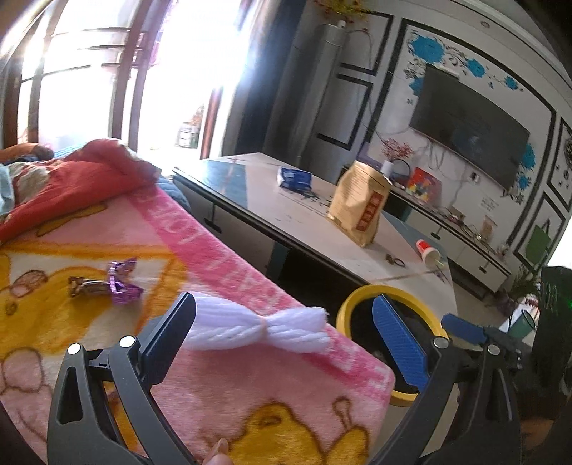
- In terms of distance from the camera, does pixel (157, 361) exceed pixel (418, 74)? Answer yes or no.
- no
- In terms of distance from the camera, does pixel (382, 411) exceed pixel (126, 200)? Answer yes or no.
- no
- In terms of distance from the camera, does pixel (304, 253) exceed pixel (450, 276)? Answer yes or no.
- no
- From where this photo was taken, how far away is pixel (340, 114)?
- That's 206cm.
